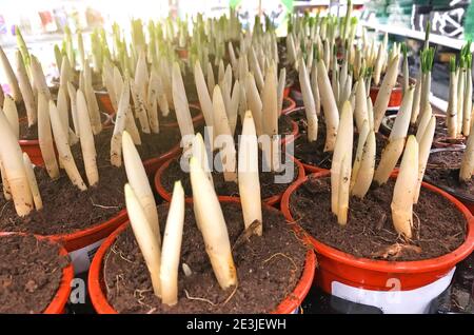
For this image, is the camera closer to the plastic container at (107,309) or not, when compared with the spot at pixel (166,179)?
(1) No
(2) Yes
2

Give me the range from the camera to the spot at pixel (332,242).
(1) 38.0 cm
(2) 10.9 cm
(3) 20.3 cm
1

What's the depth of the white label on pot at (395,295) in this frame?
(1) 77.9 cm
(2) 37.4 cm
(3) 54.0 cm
2

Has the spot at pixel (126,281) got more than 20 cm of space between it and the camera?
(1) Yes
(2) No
1

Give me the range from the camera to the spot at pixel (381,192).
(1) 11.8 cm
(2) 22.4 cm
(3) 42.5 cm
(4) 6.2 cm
3

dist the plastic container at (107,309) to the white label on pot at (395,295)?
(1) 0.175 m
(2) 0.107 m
1

